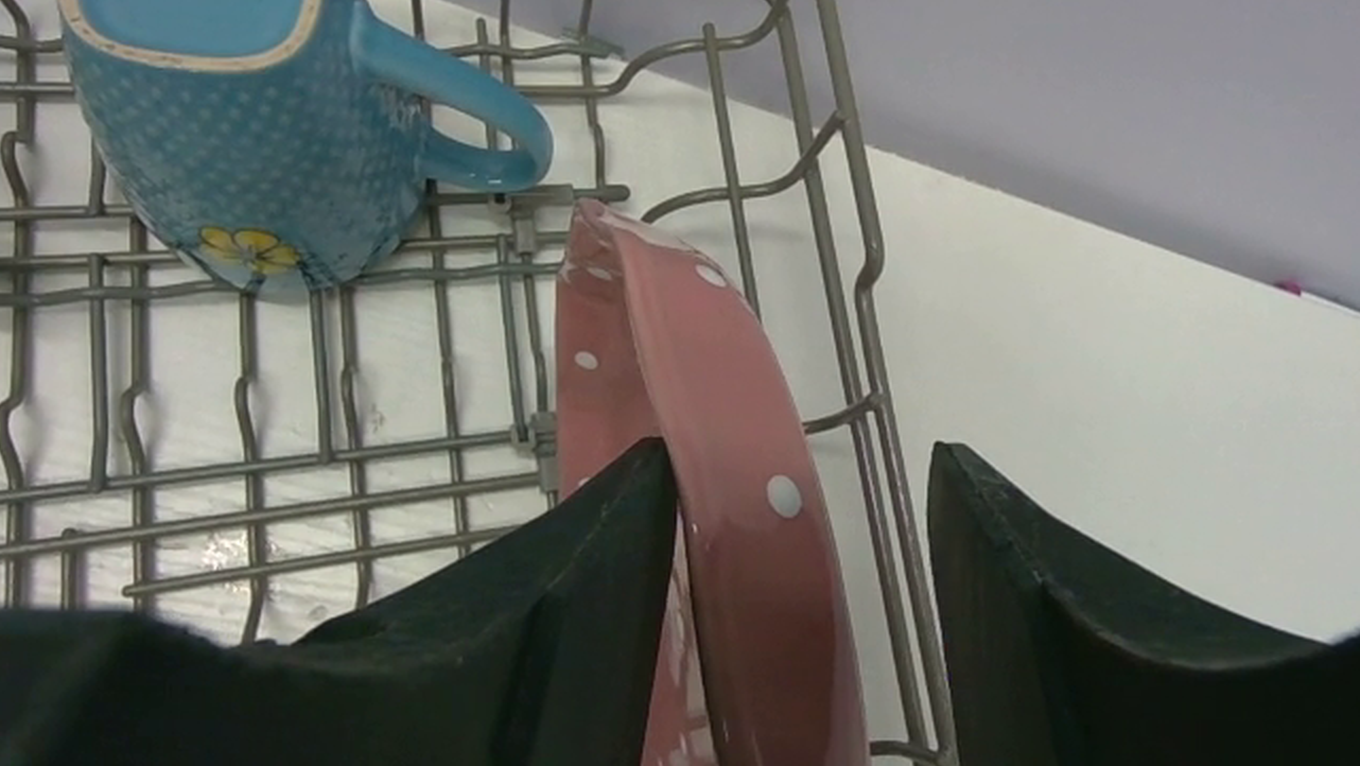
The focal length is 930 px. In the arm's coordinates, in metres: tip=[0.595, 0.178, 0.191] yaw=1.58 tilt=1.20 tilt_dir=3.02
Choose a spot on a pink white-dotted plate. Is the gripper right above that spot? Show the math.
Pink white-dotted plate: pixel (722, 474)
Where the gripper would land: (799, 457)
Error right in the image ≈ -0.015 m
Error up in the image ≈ -0.005 m
Image right, in the arm's axes = (cos(yaw), sin(yaw)) = (cos(1.58), sin(1.58)) = (-0.009, 1.000)
Image up, in the arm's axes = (-sin(yaw), cos(yaw)) = (-1.000, -0.009)
Move = error right * image right + error up * image up = -0.015 * (-0.009, 1.000) + (-0.005) * (-1.000, -0.009) = (0.005, -0.015) m
Goal = tip + move = (0.595, 0.178) + (0.005, -0.015) = (0.600, 0.163) m
Distance to move = sqrt(0.005^2 + (-0.015)^2) = 0.016 m
Lined up (within 0.02 m)? 0.016 < 0.02, so yes
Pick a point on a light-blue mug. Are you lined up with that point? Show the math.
Light-blue mug: pixel (223, 73)
Where the gripper would land: (799, 457)
Error right in the image ≈ -0.111 m
Error up in the image ≈ 0.089 m
Image right, in the arm's axes = (cos(yaw), sin(yaw)) = (cos(1.58), sin(1.58)) = (-0.009, 1.000)
Image up, in the arm's axes = (-sin(yaw), cos(yaw)) = (-1.000, -0.009)
Move = error right * image right + error up * image up = -0.111 * (-0.009, 1.000) + 0.089 * (-1.000, -0.009) = (-0.088, -0.112) m
Goal = tip + move = (0.595, 0.178) + (-0.088, -0.112) = (0.507, 0.066) m
Distance to move = sqrt((-0.088)^2 + (-0.112)^2) = 0.142 m
Lined up (within 0.02 m)? 0.142 >= 0.02, so no
